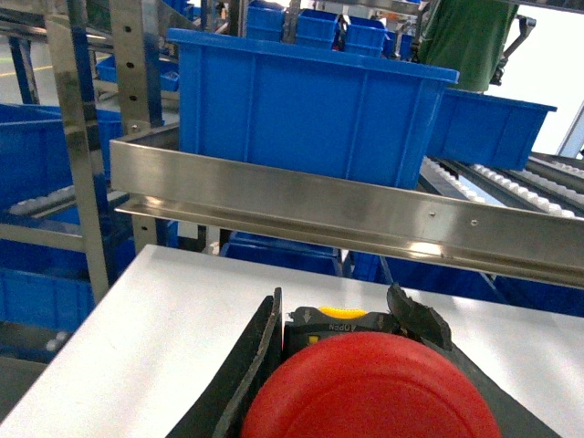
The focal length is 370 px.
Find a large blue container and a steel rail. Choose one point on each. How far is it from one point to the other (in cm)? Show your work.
Large blue container: pixel (310, 109), depth ≈ 46.1 cm
Steel rail: pixel (301, 205), depth ≈ 49.6 cm
Difference in the image plane ≈ 11.9 cm
Depth difference = 49.6 - 46.1 = 3.5 cm
Total distance = √(difference in the image plane² + depth difference²) = √(11.9² + 3.5²) = 12.4 cm
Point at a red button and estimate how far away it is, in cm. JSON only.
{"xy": [370, 388], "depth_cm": 6.0}
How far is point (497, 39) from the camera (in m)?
1.095
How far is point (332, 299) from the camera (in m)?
0.552
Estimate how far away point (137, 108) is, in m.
0.589
